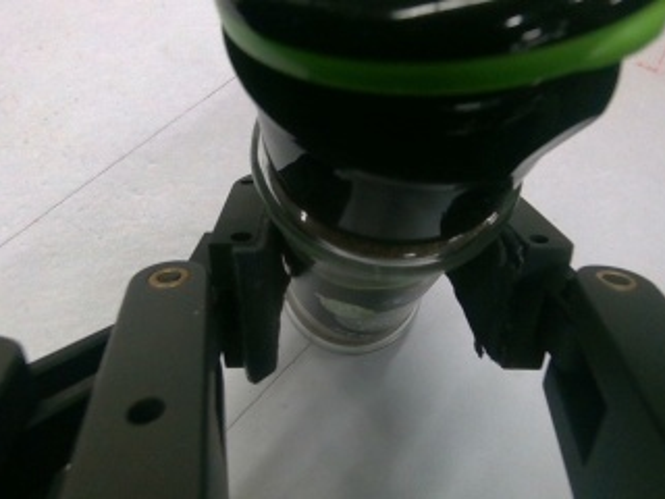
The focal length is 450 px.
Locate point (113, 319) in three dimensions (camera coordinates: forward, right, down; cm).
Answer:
(13.7, -6.6, 2.1)

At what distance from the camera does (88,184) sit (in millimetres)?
154

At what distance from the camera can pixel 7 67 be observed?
17.2 centimetres

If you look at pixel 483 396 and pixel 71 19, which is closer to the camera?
pixel 483 396

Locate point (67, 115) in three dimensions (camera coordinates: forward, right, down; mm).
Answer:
(165, -96, -49)

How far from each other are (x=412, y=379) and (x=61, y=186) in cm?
13.2

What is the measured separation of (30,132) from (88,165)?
27mm

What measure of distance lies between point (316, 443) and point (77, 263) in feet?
0.304

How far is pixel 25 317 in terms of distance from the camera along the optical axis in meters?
0.136

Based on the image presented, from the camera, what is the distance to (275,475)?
12.2cm

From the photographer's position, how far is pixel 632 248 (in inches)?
5.97

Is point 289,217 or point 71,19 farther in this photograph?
point 71,19

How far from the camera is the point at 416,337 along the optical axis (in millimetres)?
138

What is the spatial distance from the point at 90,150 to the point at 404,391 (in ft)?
0.439

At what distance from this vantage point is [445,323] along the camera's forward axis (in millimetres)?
140

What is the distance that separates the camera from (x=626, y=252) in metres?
0.151

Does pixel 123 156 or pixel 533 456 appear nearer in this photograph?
pixel 533 456
